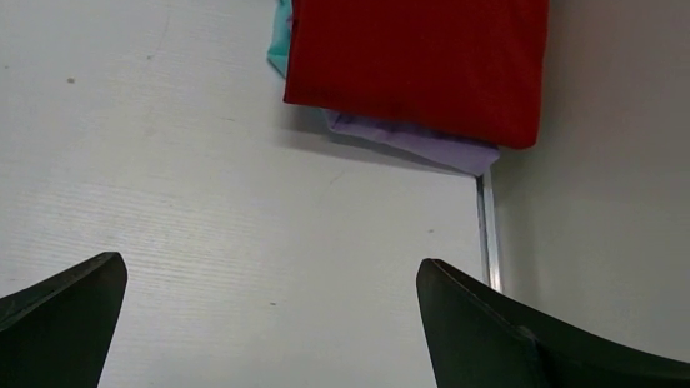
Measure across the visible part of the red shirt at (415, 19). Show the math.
Real size ≈ 26.1 cm
Edges: (279, 5), (546, 33)
Apparent size = √((546 - 279)² + (33 - 5)²) = 268 px
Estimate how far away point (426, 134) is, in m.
0.45
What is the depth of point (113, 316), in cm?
14.4
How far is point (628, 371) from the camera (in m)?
0.06
